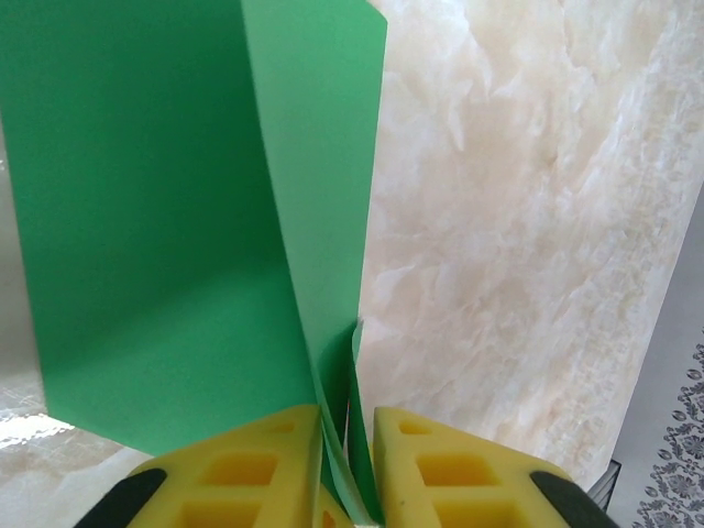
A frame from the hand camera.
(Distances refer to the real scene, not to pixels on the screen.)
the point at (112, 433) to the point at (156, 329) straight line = 2.9 centimeters
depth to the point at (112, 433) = 10.8 centimeters
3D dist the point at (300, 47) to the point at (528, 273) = 18.4 centimeters
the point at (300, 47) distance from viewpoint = 11.2 centimeters
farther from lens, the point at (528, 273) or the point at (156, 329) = the point at (528, 273)
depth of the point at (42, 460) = 10.0 centimeters
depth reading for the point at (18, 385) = 9.2 centimeters
